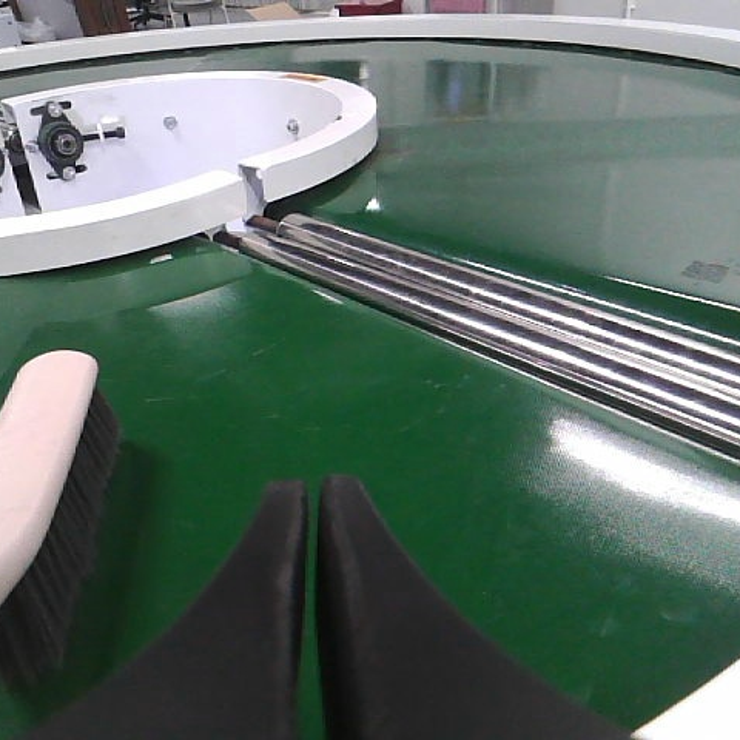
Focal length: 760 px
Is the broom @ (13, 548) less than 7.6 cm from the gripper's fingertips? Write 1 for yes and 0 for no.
0

